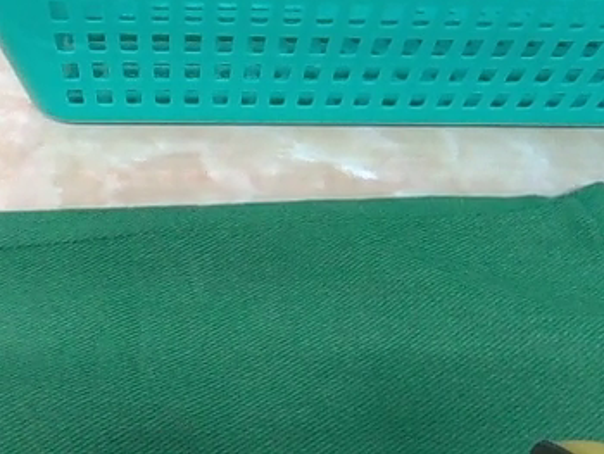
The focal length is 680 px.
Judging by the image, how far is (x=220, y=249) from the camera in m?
0.225

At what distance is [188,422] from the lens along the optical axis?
183 millimetres

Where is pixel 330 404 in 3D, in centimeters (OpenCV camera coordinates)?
(0.8, 5.0, 19.3)

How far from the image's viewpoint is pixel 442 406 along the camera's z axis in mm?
197

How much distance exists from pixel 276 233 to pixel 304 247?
1.1cm

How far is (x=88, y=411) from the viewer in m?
0.180

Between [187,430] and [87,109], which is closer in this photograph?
[187,430]

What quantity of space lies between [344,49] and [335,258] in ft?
0.237

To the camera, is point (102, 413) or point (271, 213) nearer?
point (102, 413)

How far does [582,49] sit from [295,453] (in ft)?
0.555

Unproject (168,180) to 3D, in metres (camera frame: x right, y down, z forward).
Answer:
(-0.049, -0.017, 0.245)

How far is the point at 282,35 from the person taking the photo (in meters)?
0.224

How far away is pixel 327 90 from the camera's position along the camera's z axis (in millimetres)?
252

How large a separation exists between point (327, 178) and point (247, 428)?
105 mm

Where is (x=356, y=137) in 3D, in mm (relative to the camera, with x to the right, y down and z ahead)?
(21, -36, 275)

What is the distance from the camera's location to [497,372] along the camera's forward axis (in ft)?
0.682

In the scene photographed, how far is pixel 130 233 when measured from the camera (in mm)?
224

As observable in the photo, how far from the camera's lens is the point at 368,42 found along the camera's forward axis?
0.759 ft

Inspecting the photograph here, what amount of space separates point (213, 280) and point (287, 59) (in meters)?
0.080

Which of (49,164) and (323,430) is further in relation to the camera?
(49,164)
